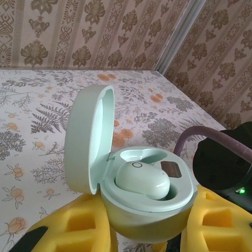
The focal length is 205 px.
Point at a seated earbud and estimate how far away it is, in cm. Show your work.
Position in the image: (141, 180)
Opposite edges: (117, 171), (169, 187)
Span in the image = √((169 - 117)² + (187 - 171)²) = 54 px
Actual span ≈ 2.1 cm
Depth = focal length · actual span / span in the image = 205 · 2.1 / 54 = 8.0 cm
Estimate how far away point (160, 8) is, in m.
0.712
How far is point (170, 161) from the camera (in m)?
0.099
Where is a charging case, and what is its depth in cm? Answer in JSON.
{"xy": [150, 207], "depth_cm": 6.6}
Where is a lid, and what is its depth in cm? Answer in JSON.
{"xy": [88, 142], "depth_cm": 6.1}
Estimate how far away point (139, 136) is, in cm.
49.5
